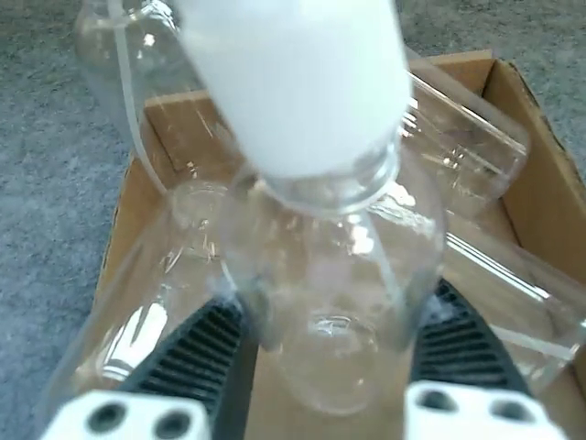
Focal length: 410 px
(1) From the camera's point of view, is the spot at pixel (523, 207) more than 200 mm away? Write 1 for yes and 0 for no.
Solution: 0
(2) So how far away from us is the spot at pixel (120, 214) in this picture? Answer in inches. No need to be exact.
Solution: ~6 in.
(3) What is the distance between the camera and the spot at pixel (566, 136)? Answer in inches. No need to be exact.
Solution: ~7 in.
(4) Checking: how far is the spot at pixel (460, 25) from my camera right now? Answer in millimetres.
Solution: ~238 mm.
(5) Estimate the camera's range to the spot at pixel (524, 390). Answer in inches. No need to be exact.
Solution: ~3 in.
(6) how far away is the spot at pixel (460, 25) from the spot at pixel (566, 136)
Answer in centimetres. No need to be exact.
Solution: ~9 cm.
